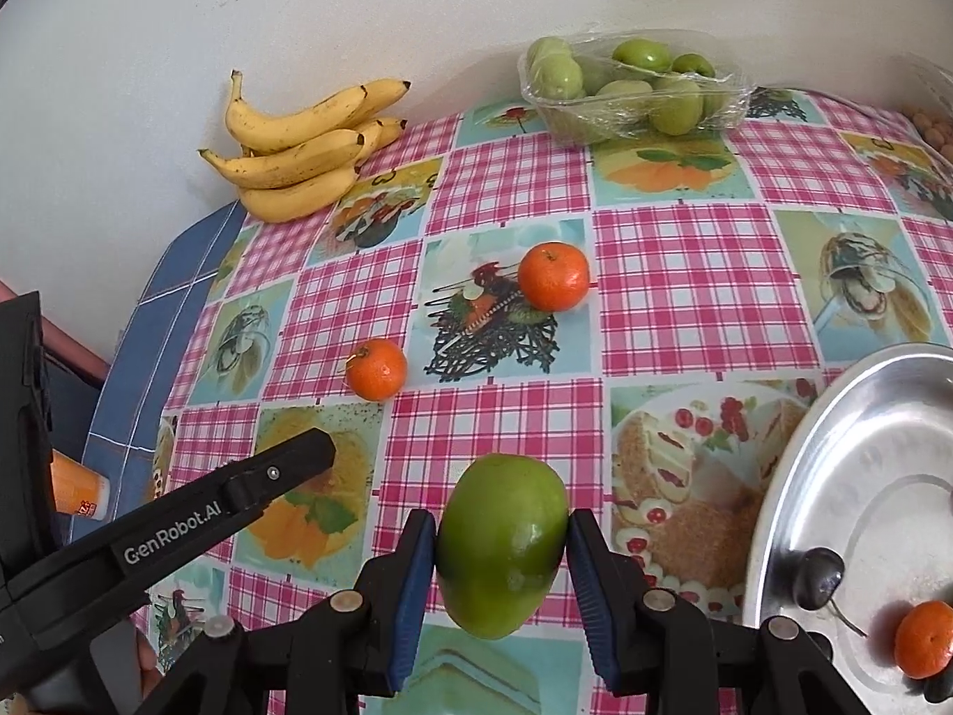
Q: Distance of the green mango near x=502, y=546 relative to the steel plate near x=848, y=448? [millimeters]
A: approx. 182 millimeters
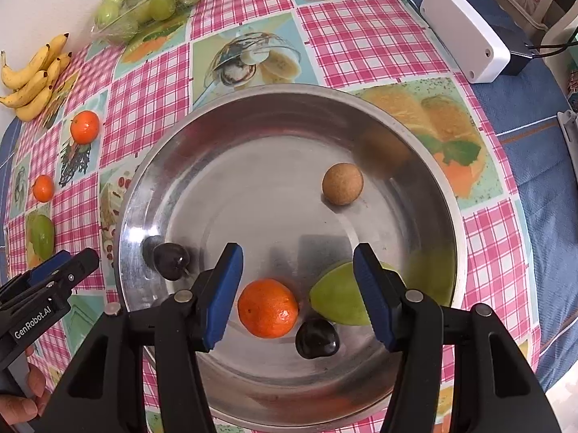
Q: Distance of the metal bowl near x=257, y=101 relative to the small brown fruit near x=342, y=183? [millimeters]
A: approx. 80 millimeters
